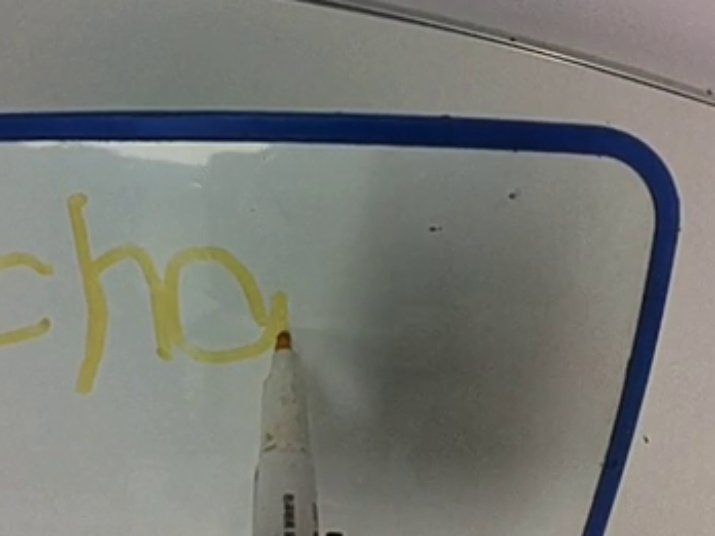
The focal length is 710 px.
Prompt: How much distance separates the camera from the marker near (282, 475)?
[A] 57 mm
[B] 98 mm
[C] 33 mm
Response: B

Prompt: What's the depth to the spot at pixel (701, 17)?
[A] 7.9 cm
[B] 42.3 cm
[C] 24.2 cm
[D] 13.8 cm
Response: B

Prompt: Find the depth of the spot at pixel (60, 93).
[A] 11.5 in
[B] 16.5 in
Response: B

